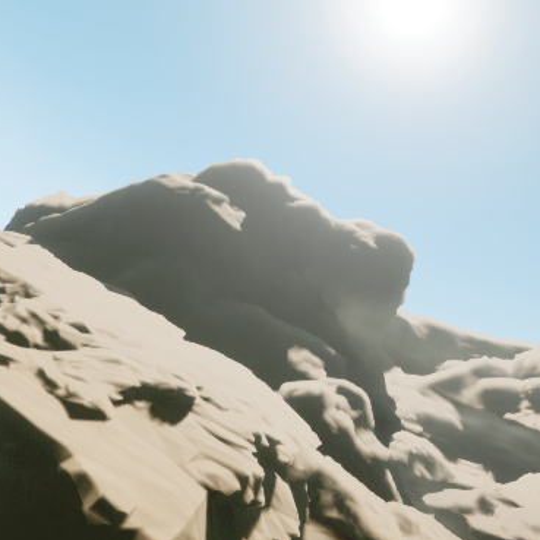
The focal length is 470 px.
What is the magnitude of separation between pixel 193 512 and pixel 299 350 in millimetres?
31710

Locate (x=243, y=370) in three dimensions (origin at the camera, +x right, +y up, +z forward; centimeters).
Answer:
(-191, -642, 3025)

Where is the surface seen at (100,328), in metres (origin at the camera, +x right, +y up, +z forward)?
(-7.78, -2.65, 20.39)

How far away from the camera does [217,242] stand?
177 ft

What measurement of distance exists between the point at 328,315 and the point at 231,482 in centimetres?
4422

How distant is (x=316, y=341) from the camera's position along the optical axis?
4684 centimetres

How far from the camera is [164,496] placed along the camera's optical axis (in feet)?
41.7

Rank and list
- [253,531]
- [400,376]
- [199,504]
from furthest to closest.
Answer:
[400,376]
[253,531]
[199,504]

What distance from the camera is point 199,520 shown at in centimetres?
1350

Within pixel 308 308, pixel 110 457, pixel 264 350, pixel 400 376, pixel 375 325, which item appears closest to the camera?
pixel 110 457

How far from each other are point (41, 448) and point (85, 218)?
1843 inches

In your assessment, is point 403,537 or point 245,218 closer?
point 403,537

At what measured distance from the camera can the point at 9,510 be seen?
10.5m

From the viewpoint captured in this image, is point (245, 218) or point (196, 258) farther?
point (245, 218)

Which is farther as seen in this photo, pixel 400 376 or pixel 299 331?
pixel 400 376

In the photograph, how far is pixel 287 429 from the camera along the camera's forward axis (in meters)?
24.3

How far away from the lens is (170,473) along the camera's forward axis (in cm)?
1386

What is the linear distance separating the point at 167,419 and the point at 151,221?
37.6m

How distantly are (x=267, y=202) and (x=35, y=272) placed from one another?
47.3 metres

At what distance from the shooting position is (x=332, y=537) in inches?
923

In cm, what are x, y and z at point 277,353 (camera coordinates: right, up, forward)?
(33, -780, 4501)

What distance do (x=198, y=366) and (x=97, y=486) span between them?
10.8 meters

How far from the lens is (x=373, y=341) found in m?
63.3
